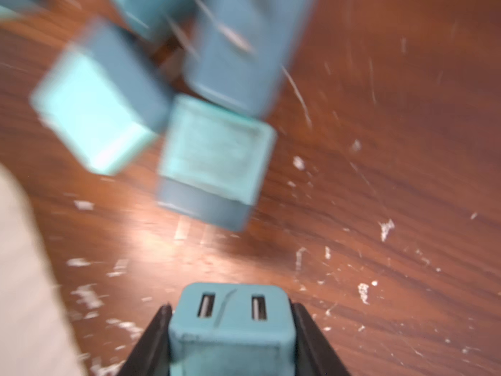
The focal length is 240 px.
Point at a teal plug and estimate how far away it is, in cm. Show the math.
Position in the image: (232, 332)
Edge pixels: (169, 340), (295, 340)
Span in the image = 295 - 169 = 126 px
Physical span: about 3.5 cm
Distance = focal length * physical span / span in the image = 240 * 3.5 / 126 = 6.7 cm
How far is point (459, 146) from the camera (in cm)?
11.7
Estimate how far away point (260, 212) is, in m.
0.135
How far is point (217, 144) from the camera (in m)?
0.101
